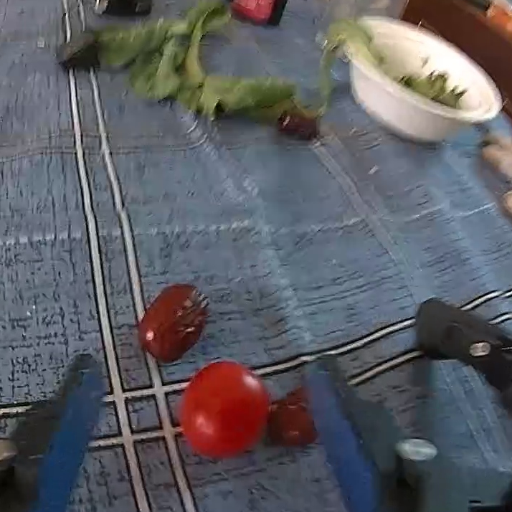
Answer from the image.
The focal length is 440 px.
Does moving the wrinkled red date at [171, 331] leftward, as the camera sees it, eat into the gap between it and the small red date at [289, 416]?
no

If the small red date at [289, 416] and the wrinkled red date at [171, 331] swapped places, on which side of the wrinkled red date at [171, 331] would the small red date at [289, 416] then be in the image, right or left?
left

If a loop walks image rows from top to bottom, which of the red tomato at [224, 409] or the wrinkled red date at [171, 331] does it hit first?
the wrinkled red date

